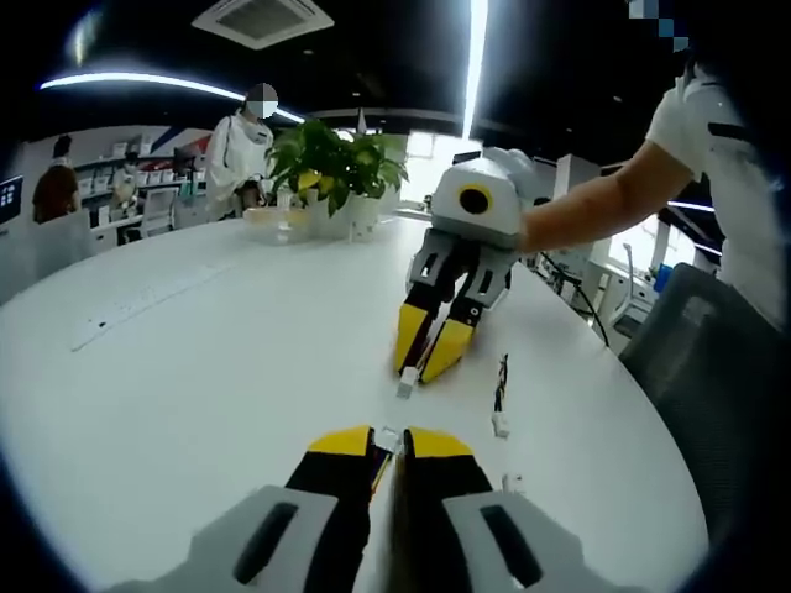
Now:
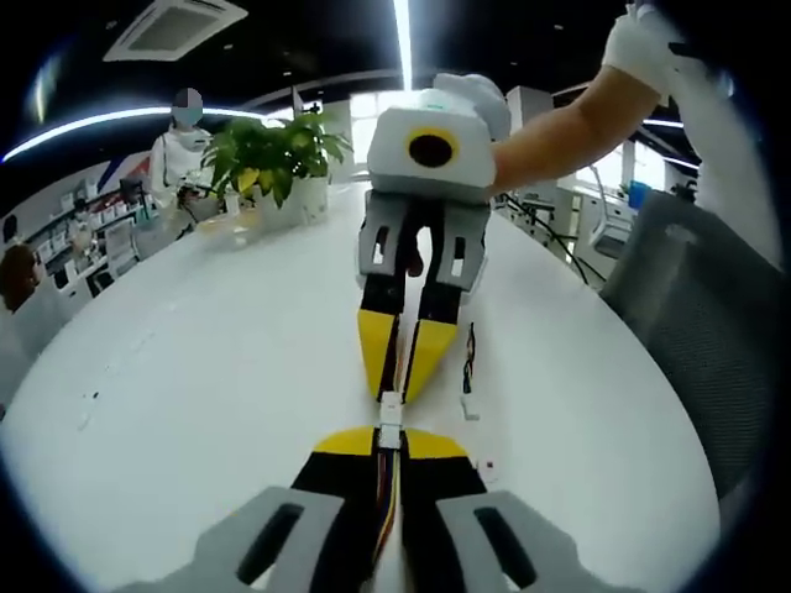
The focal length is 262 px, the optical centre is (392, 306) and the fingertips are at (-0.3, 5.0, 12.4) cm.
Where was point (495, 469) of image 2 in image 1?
[522, 482]
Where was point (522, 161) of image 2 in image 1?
[556, 224]
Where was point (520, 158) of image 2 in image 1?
[556, 222]
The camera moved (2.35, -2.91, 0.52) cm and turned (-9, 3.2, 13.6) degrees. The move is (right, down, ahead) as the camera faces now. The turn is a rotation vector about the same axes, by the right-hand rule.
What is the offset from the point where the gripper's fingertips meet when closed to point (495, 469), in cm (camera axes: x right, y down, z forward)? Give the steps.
Match in image 1: (522, 482)
Lens distortion: large, but it has little effect on this depth
Without the rotation = (522, 482) rotated by (9, -3.2, -13.6) degrees = (524, 395)
Shift in y = 395 - 469 = -74 px
Pixels from centre = 395 - 306 = 89 px
Depth = (focal length * move down - pixels from centre * move ahead) / shift = (262 * (-2.91) - 89 * 0.52) / (-74) = (-762.42 - 46.28) / (-74) = -808.7 / (-74) = 10.9 cm
Right of the camera ~ 5.4 cm
Down from the camera ~ 8.5 cm
Offset = (right, down, depth) - fingertips = (5.4, 8.5, 10.9) - (-0.3, 5.0, 12.4) = (5.7, 3.5, -1.5) cm
Is that point where the fingertips would close? no
